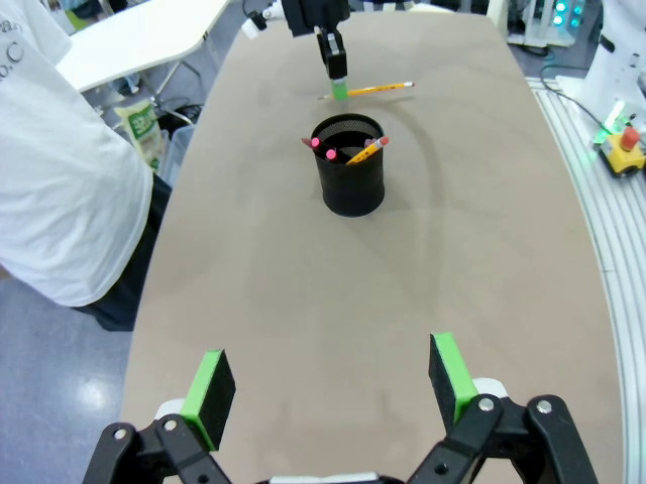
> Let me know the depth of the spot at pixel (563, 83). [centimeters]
71.9 centimeters
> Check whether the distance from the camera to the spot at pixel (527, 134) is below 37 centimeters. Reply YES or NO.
NO
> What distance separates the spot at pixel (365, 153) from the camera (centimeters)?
36.4 centimeters
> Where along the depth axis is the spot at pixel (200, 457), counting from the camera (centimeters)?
8.2 centimeters
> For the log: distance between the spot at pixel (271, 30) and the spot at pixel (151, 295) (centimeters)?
64.4 centimeters
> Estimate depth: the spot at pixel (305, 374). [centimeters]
37.9 centimeters
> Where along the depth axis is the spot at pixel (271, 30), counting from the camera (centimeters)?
73.5 centimeters
